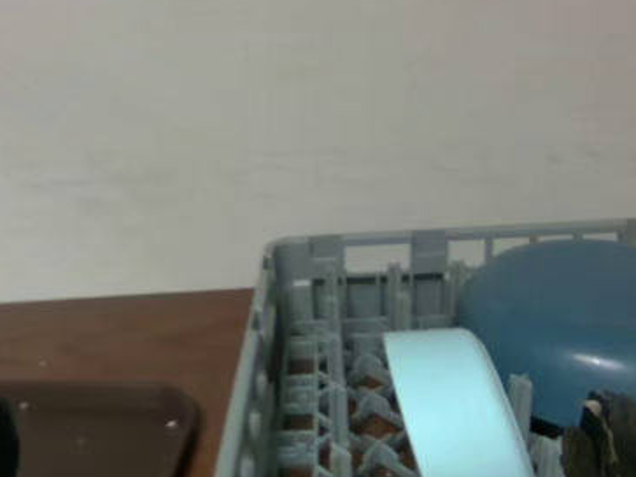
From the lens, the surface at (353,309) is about 21.8 inches away.
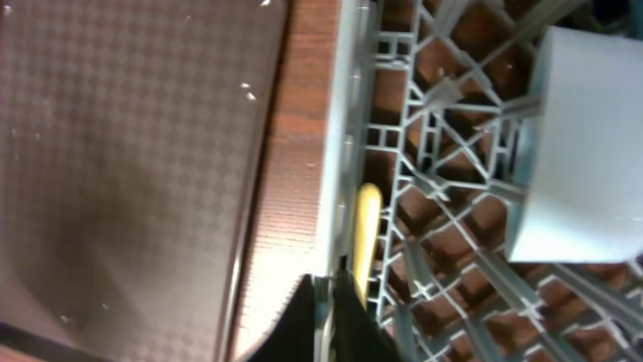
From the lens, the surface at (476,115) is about 9.3 inches away.
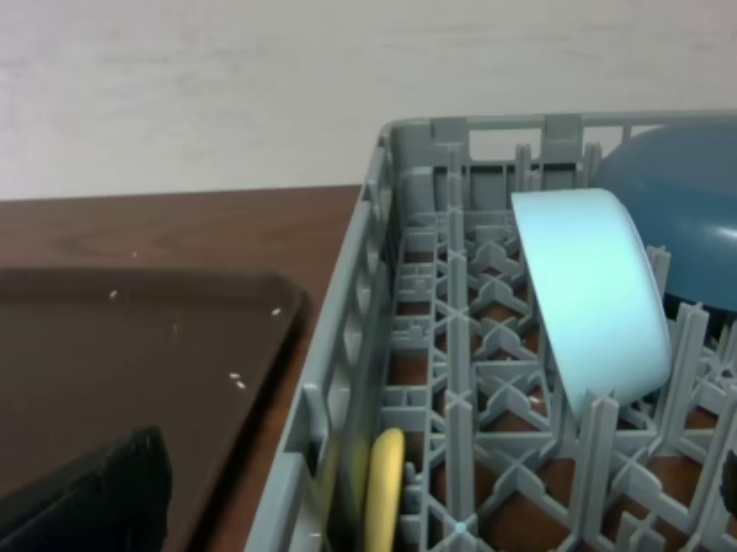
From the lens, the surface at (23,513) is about 2.8 inches away.
